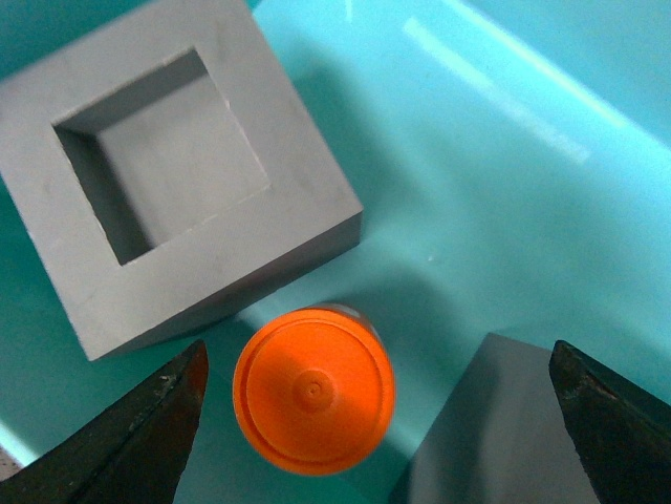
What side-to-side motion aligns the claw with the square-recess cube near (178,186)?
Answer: 5.9 cm left.
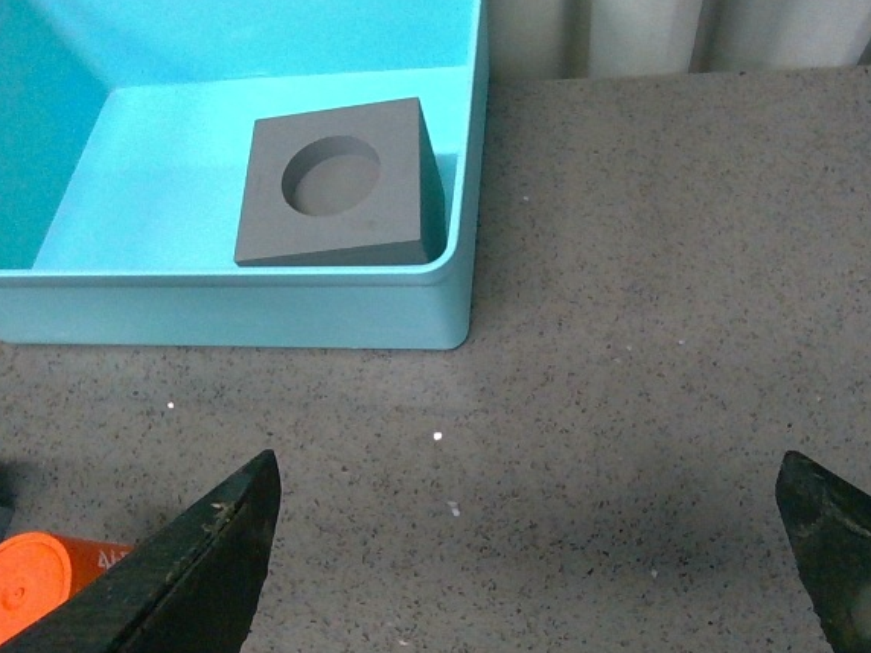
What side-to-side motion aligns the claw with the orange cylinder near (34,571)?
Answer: 17.6 cm left.
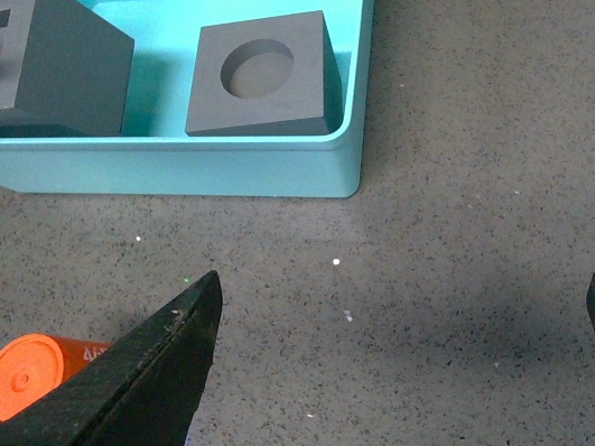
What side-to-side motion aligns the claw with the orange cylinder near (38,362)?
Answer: 17.5 cm left.
